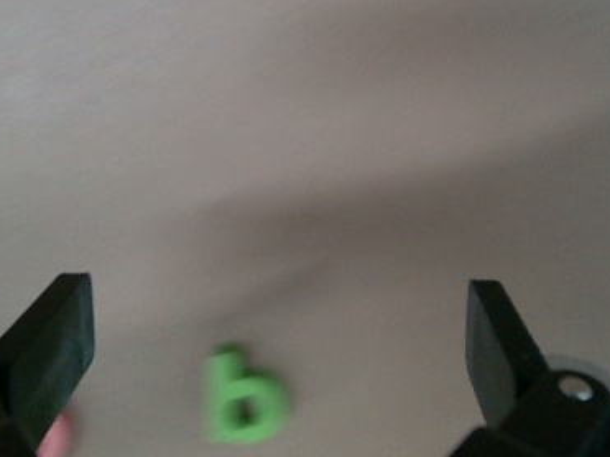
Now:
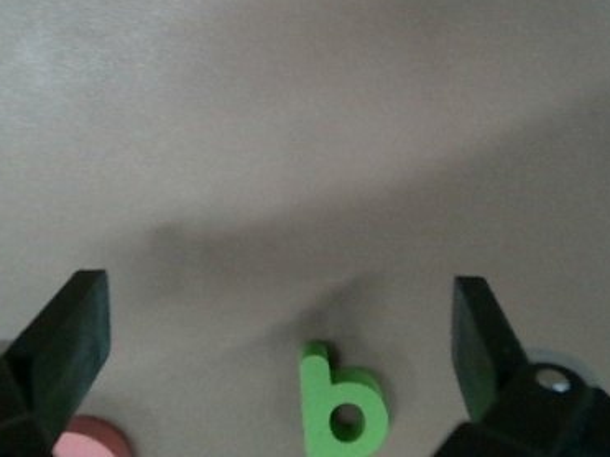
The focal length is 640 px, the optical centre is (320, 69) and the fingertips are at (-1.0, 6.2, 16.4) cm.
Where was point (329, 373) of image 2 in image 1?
[237, 369]
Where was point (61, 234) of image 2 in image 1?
[35, 234]
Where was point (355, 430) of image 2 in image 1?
[253, 420]
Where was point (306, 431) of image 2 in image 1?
[205, 419]
